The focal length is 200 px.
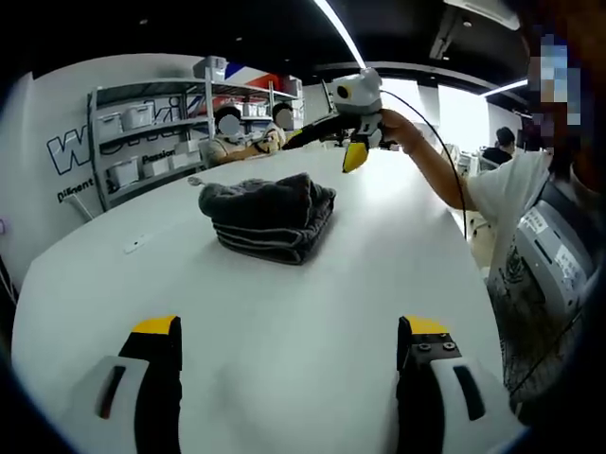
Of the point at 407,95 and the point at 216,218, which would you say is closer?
the point at 216,218

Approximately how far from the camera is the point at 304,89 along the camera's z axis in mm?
4639

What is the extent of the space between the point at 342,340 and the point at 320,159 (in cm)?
104.6

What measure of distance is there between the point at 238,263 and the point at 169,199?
541 millimetres

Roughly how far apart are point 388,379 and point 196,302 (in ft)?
0.682

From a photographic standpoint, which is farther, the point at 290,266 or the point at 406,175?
the point at 406,175

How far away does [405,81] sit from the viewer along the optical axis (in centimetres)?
351.9

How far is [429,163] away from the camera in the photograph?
321mm

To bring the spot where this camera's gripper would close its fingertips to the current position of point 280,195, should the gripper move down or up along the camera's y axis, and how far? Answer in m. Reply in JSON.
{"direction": "up", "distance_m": 0.091}

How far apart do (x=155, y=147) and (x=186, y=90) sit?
955 millimetres

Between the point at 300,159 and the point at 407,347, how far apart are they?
1.147 m

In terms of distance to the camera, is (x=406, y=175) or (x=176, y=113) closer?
(x=406, y=175)

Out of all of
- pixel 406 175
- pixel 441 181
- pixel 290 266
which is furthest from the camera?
pixel 406 175

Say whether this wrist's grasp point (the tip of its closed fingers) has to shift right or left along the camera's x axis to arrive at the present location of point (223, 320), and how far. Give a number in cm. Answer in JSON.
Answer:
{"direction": "left", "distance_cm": 7.3}

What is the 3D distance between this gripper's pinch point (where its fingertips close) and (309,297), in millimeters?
83

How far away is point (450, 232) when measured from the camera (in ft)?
0.975

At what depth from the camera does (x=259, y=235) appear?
0.846 ft

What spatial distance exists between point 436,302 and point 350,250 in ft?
0.463

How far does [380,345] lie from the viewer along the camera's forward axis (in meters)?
0.141

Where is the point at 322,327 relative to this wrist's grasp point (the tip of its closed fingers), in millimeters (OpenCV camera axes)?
(24, 41, 43)

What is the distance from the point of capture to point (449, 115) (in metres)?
3.358

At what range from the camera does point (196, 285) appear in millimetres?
221

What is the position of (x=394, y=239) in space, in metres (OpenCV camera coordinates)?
(0.151, 0.018, 0.292)

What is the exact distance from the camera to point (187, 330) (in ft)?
0.524

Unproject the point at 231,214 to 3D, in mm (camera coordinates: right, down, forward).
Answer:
(-91, -19, 260)

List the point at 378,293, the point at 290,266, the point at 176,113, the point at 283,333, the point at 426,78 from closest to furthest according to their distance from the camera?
the point at 283,333, the point at 378,293, the point at 290,266, the point at 176,113, the point at 426,78

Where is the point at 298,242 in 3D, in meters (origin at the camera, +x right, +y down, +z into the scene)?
(-0.001, 0.017, 0.242)
